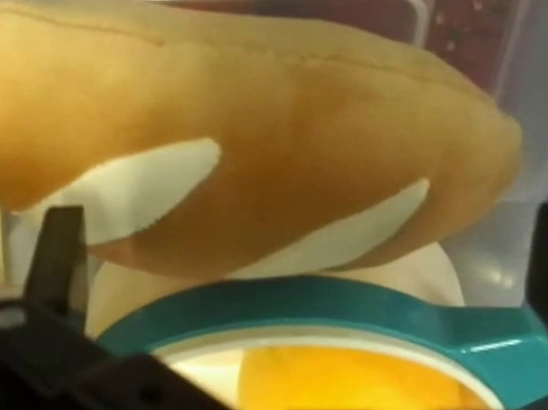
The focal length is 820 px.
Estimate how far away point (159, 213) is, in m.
0.17
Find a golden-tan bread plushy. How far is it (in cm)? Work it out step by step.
Pixel: (268, 145)
Opposite edges: (204, 277), (233, 15)
Apparent size = √((233 − 204)² + (277 − 15)²) = 264 px
Actual size ≈ 5.7 cm
Distance = focal length × actual size ÷ apparent size = 820 × 5.7 ÷ 264 = 17.7 cm
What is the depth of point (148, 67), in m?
0.16
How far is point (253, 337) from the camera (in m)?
0.21
